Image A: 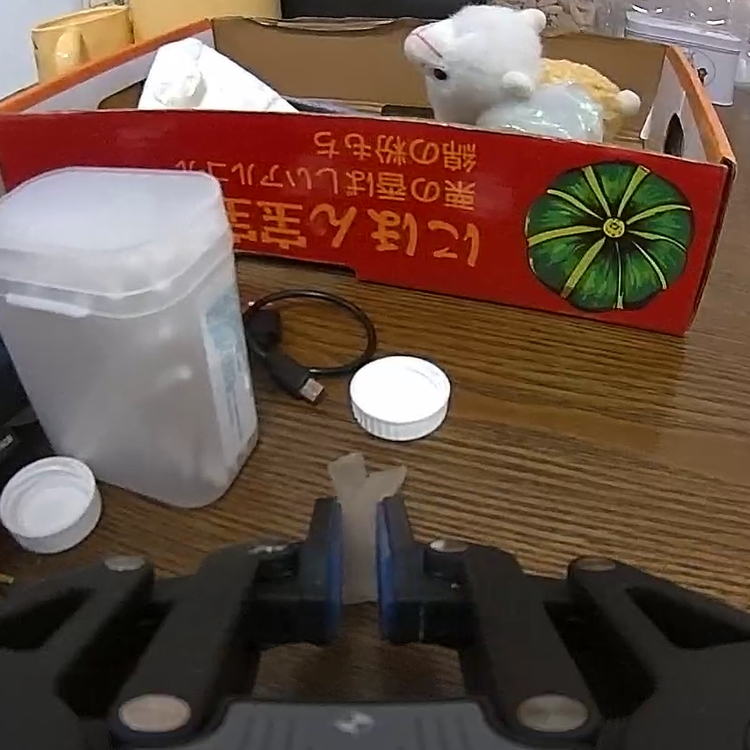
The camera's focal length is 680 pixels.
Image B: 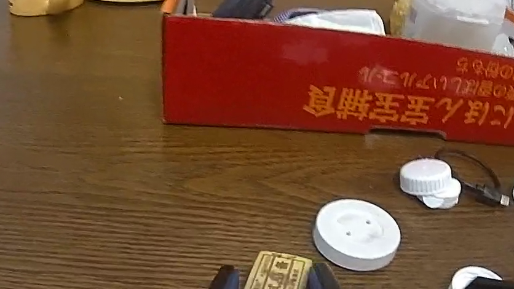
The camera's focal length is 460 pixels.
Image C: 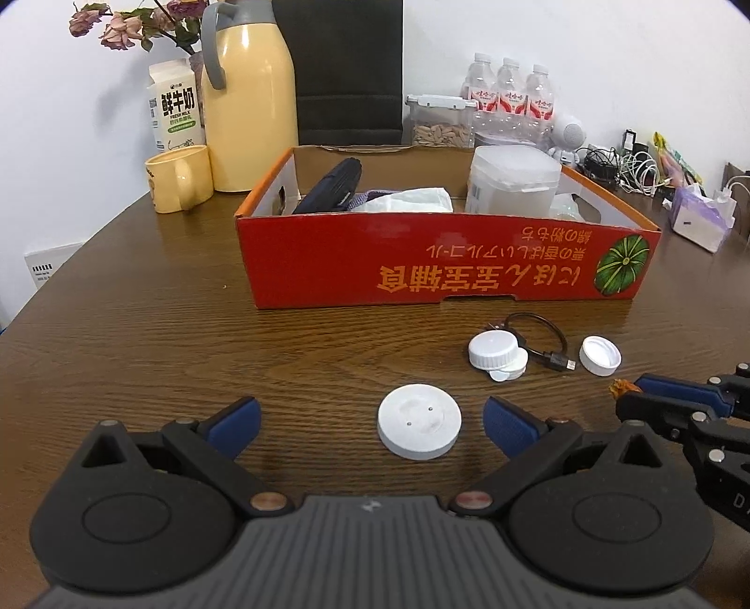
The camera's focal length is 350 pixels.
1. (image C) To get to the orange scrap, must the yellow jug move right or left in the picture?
right
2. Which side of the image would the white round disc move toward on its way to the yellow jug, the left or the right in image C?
left
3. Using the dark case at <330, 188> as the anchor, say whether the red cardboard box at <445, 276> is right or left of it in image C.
right
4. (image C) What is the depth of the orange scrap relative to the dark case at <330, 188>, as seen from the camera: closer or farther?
closer
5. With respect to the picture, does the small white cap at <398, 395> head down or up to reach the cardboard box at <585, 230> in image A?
up
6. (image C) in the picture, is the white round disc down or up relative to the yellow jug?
down
